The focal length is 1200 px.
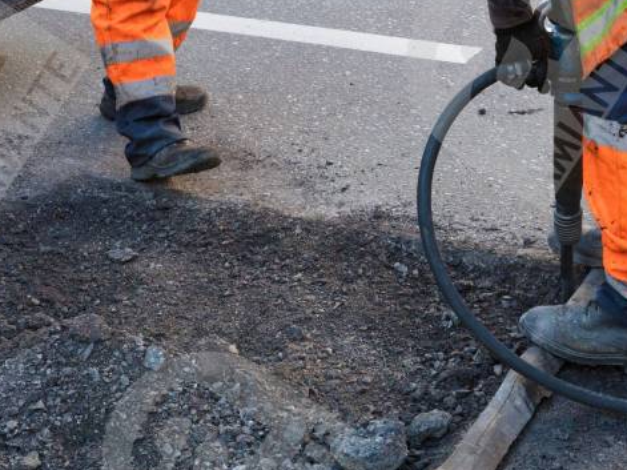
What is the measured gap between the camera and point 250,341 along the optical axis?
10.00 ft

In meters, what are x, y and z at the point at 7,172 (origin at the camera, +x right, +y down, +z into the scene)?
(-0.98, -0.20, 3.83)

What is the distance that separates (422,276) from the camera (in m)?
3.27

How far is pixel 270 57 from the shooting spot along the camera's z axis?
15.0ft

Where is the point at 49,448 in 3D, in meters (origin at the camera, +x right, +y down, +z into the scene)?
(-0.59, 0.48, 2.67)

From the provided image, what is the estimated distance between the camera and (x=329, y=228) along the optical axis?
3484 mm

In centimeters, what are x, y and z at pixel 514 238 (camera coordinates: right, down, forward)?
(58, 1, 346)

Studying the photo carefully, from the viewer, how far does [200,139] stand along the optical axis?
405 centimetres

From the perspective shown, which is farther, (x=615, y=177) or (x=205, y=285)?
(x=205, y=285)

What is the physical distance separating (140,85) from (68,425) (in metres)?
1.29

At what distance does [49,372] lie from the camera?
111 inches

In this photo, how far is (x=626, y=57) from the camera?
2.52 m

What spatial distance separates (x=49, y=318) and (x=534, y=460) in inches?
51.4

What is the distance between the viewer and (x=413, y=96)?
14.0 ft

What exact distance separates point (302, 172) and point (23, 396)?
1.37 meters

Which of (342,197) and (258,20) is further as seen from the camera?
(258,20)

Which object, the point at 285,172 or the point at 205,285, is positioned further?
the point at 285,172

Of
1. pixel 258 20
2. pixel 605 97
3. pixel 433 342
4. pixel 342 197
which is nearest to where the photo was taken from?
pixel 605 97

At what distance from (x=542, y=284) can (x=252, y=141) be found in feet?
4.03

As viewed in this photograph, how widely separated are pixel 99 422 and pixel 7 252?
2.91 ft

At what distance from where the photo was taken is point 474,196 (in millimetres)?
3689

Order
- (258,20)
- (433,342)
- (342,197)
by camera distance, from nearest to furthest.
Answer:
(433,342) < (342,197) < (258,20)

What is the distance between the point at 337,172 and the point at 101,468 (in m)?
1.49
